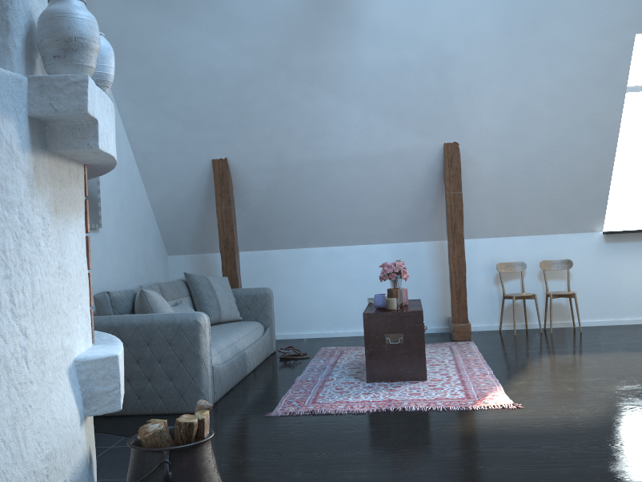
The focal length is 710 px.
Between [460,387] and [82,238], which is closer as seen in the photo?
[82,238]

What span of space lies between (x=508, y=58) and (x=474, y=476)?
406 cm

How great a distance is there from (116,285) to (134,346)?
6.68 feet

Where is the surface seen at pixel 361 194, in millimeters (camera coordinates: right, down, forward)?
(403, -459, 7044)

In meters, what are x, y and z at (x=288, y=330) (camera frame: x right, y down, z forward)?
(-0.34, 0.94, 7.58)

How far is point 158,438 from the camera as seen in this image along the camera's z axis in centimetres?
262

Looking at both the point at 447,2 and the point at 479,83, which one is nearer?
the point at 447,2

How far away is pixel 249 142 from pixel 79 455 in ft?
15.1

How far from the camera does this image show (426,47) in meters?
5.97

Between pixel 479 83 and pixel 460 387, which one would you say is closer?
pixel 460 387

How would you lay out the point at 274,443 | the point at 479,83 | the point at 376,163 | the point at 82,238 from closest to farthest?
the point at 82,238
the point at 274,443
the point at 479,83
the point at 376,163

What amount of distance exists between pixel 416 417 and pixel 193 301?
9.27 ft

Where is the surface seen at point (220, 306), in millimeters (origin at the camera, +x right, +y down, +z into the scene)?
(-874, 566, 6226)

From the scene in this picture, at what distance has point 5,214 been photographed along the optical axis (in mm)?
2129

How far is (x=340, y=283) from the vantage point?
24.6ft

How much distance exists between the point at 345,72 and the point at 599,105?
2.28 meters

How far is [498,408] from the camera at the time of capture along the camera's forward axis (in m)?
4.07

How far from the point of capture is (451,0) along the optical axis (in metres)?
5.69

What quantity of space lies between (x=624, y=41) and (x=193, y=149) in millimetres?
3965

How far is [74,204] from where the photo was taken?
265 centimetres

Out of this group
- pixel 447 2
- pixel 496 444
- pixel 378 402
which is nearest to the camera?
pixel 496 444

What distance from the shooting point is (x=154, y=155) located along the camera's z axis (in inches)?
270

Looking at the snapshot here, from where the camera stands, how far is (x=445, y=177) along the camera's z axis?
664 centimetres
